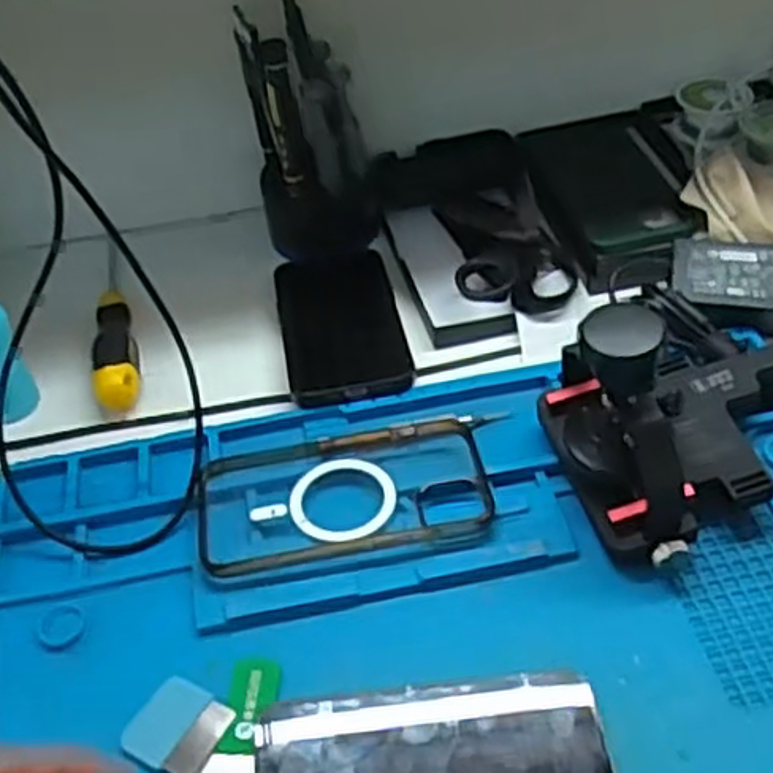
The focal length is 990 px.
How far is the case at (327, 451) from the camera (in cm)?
52.8
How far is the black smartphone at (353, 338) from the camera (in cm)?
63.2
